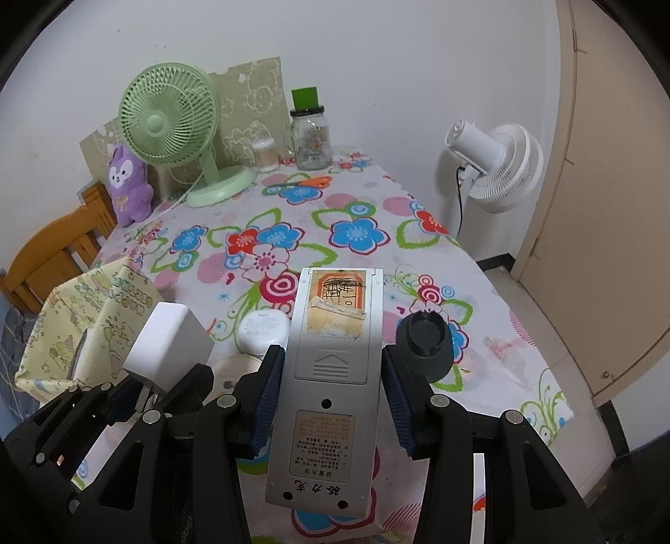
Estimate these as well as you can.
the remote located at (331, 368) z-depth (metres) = 0.106
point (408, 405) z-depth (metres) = 0.076
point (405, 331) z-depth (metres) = 0.231
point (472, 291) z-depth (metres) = 0.258
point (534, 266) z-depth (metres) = 1.008
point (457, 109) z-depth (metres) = 0.584
